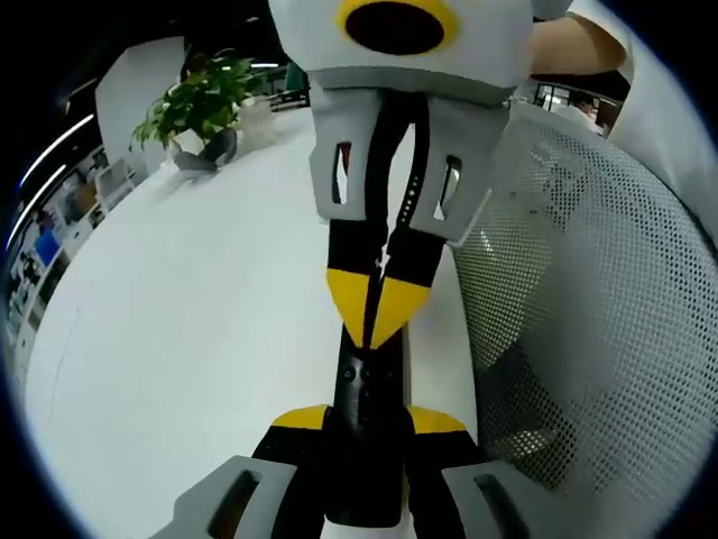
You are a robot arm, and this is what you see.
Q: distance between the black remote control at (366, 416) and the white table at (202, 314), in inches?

I'd say 6.4 inches.

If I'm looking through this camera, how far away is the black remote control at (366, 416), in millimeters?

Roughly 107 millimeters from the viewpoint.

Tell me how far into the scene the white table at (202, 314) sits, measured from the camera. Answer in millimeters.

That's 169 millimeters.

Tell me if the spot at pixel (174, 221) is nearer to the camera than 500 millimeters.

Yes

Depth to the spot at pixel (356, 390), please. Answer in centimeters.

I'd say 12.0 centimeters.

